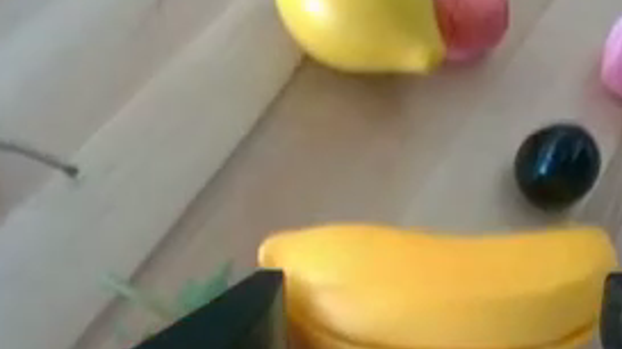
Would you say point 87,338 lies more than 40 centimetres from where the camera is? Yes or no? No.
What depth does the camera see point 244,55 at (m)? It's roughly 0.237 metres from the lens.
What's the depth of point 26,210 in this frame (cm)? Maybe 20.8 centimetres.
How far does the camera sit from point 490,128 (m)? Estimated at 0.228 metres.
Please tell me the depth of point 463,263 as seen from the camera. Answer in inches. Approximately 6.9 inches.
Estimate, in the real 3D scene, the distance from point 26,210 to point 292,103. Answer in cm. Approximately 8.1 centimetres.
